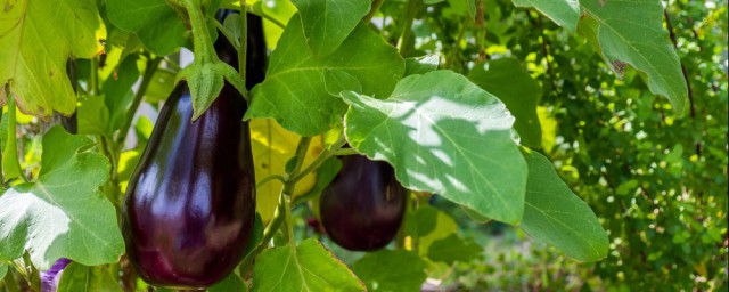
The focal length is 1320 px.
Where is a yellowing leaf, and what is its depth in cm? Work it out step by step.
Location: (276, 161)
Edges: (270, 218), (277, 123)
Span in pixels = √((277 − 270)² + (218 − 123)²) = 95 px
Actual span ≈ 9.4 cm
Distance from the camera = focal length × actual span / span in pixels = 1320 × 9.4 / 95 = 130.6 cm
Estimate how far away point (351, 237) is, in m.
1.292
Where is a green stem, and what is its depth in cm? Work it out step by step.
Location: (279, 209)
Edges: (243, 276), (310, 137)
Span in pixels = √((310 − 243)² + (276 − 137)²) = 154 px
Actual span ≈ 13.2 cm
Distance from the camera = focal length × actual span / span in pixels = 1320 × 13.2 / 154 = 113.1 cm
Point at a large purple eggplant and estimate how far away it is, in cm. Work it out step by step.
Location: (195, 187)
Edges: (168, 285), (250, 18)
Span in pixels = √((250 − 168)² + (285 − 18)²) = 279 px
Actual span ≈ 20.6 cm
Distance from the camera = focal length × actual span / span in pixels = 1320 × 20.6 / 279 = 97.5 cm
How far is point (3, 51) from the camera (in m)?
1.074
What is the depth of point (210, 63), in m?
0.980
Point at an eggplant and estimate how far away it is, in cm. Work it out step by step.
Location: (362, 204)
Edges: (354, 250), (370, 160)
Span in pixels = √((370 − 354)² + (250 − 160)²) = 91 px
Actual span ≈ 8.9 cm
Distance from the camera = focal length × actual span / span in pixels = 1320 × 8.9 / 91 = 129.1 cm
